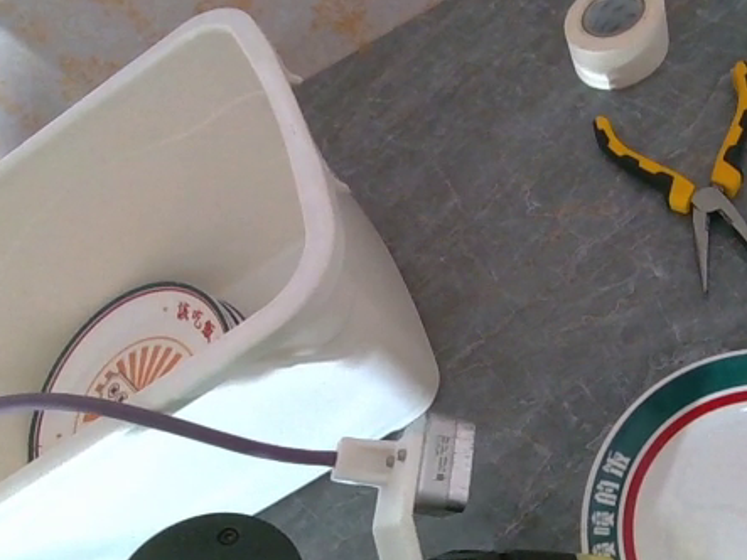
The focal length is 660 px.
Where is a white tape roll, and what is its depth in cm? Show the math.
Location: (616, 31)
Edges: (565, 32), (666, 32)
Apparent size = 666 − 565 = 101 px
Real size ≈ 6.7 cm
Distance from the camera = focal length × real size / apparent size = 660 × 6.7 / 101 = 43.8 cm
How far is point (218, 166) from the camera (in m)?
0.440
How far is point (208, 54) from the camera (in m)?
0.376
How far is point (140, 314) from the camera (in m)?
0.488
